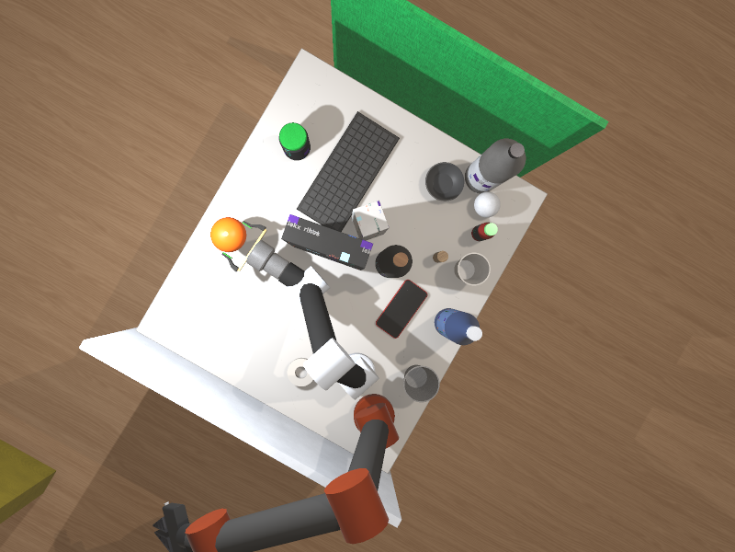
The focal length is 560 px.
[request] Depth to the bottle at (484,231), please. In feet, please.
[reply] 4.5 feet
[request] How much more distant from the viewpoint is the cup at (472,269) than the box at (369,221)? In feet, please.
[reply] 0.6 feet
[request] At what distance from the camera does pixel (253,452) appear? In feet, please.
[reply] 6.8 feet
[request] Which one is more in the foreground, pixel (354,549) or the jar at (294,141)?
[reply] the jar at (294,141)
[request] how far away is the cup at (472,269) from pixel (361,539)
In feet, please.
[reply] 2.6 feet
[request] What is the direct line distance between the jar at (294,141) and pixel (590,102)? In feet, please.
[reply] 4.4 feet
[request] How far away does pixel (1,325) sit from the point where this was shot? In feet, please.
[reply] 6.7 feet
